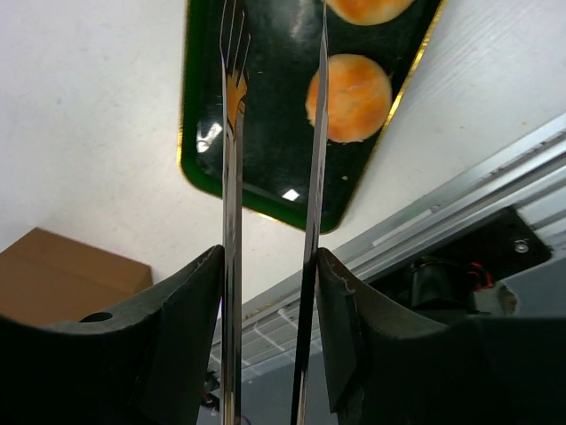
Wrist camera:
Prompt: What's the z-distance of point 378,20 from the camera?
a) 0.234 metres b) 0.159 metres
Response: a) 0.234 metres

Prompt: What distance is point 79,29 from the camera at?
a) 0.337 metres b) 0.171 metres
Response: a) 0.337 metres

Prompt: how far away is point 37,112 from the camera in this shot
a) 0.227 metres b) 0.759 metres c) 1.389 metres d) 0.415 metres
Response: d) 0.415 metres

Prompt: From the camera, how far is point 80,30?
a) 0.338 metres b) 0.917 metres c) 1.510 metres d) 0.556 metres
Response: a) 0.338 metres

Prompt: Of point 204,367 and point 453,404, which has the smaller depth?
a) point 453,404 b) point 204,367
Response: a) point 453,404

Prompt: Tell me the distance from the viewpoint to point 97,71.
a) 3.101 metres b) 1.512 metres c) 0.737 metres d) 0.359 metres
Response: d) 0.359 metres

